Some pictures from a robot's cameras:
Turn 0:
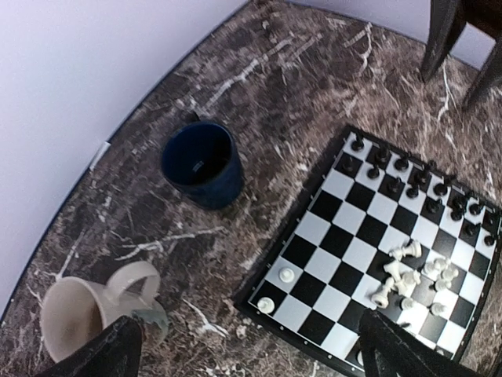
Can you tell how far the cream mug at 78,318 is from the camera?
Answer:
Looks like 236 mm.
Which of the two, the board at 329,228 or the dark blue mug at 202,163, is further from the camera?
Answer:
The dark blue mug is further away.
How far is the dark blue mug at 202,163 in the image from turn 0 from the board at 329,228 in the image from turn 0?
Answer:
It comes to 185 mm.
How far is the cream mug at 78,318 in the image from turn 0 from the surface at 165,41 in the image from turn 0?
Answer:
Around 497 mm.
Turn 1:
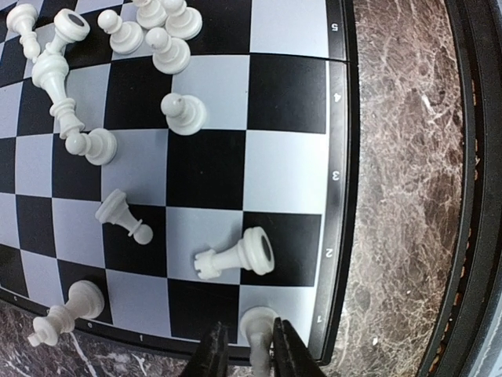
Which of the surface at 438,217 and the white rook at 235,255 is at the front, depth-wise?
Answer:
Pretty sure it's the white rook at 235,255.
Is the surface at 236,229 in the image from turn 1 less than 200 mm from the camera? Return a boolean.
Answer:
True
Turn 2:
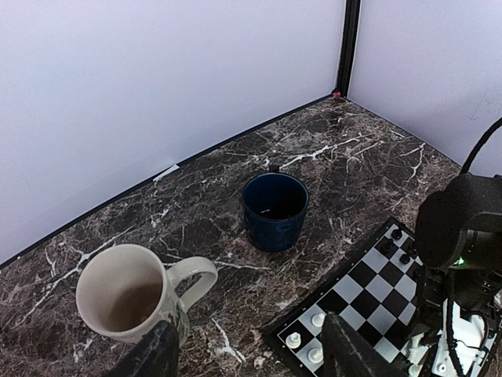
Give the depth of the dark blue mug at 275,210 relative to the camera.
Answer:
I'd estimate 419 mm.
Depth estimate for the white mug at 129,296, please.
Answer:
281 mm.
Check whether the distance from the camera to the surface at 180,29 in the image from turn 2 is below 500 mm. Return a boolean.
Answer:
True
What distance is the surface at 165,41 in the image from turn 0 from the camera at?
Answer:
The depth is 468 mm.
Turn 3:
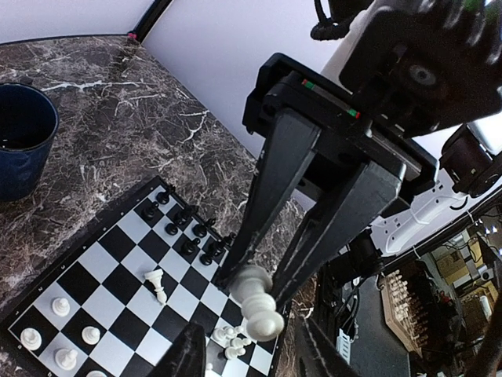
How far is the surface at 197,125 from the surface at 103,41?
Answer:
About 296 mm, straight-line.
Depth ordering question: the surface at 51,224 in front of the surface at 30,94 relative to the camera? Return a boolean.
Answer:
False
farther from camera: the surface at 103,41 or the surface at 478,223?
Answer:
My answer is the surface at 478,223.
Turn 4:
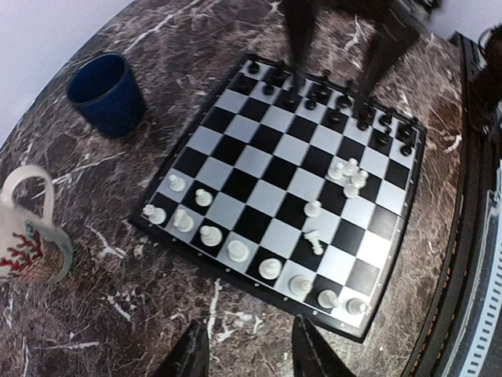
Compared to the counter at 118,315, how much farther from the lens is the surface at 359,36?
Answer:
The surface at 359,36 sits 137 mm further back.
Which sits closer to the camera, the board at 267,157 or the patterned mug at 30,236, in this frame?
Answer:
The patterned mug.
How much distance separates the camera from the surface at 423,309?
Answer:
Estimated at 238 mm.
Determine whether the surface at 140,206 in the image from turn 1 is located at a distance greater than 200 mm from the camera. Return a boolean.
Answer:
False
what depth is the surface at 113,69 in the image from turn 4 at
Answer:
That's 309 mm.
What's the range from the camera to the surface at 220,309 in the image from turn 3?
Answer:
The depth is 298 mm.
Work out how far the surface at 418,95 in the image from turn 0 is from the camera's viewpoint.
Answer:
It's 367 mm away.
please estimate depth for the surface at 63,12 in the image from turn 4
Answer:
368 mm from the camera.
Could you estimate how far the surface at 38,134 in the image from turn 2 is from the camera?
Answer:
Estimated at 338 mm.
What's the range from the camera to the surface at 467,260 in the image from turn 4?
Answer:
Its depth is about 250 mm.
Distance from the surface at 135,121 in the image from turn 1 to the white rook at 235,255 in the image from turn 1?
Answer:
approx 68 mm
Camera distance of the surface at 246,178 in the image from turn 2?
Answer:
Depth: 499 mm.
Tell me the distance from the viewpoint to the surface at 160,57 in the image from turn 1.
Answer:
Maybe 94 mm.
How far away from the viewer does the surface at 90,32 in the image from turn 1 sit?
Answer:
About 102 mm from the camera.
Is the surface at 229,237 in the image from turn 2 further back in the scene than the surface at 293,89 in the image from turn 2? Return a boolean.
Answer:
False
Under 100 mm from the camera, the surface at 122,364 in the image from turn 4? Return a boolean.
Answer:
False
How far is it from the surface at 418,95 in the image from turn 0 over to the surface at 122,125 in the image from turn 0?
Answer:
Best guess: 530 mm.
